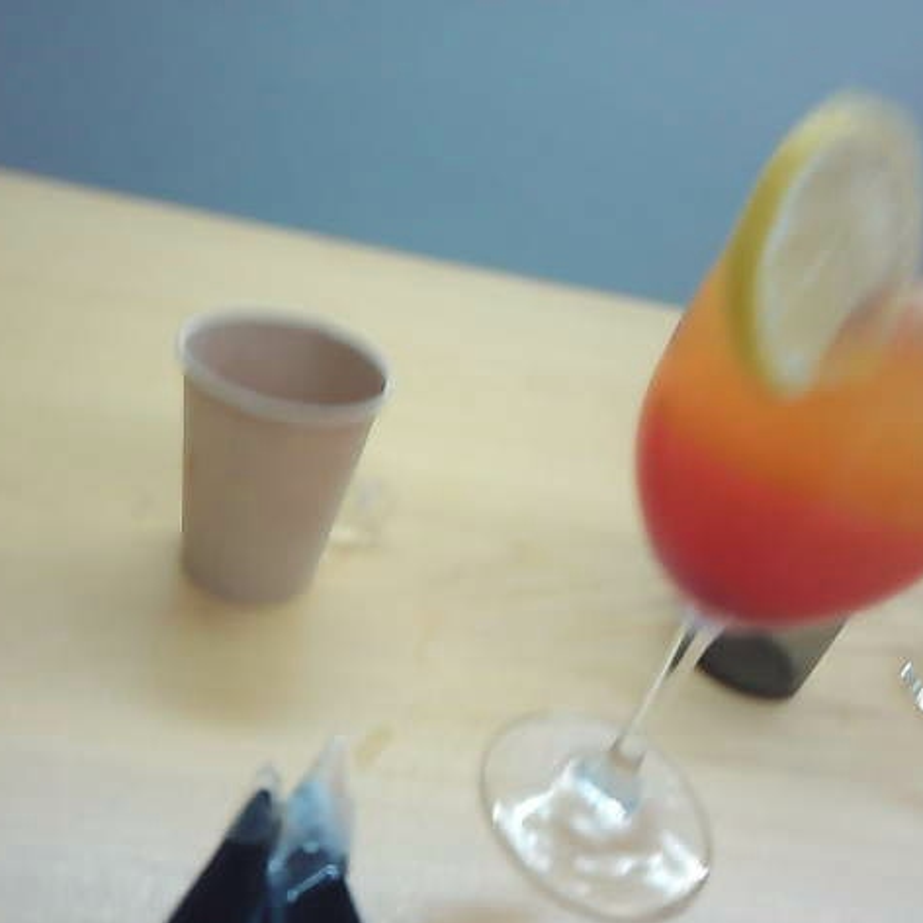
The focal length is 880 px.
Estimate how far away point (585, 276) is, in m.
0.720
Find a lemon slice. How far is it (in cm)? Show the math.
Pixel: (826, 245)
Endpoints: (747, 204), (907, 284)
Apparent size = √((907 - 747)² + (284 - 204)²) = 179 px
Actual size ≈ 3.4 cm
Distance = focal length · actual size / apparent size = 880 · 3.4 / 179 = 16.7 cm
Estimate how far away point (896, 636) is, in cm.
40.6
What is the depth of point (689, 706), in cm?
33.7
